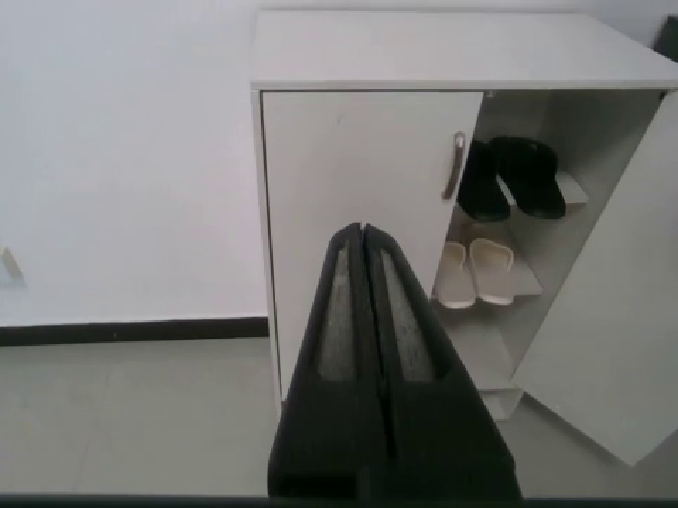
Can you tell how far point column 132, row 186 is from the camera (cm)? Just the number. 84.0
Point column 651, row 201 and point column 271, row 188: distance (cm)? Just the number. 49.5
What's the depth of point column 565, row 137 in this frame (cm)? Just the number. 77.7
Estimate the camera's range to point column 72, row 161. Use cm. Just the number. 79.4
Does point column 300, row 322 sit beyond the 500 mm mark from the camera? Yes.
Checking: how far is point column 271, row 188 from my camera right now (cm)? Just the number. 53.5
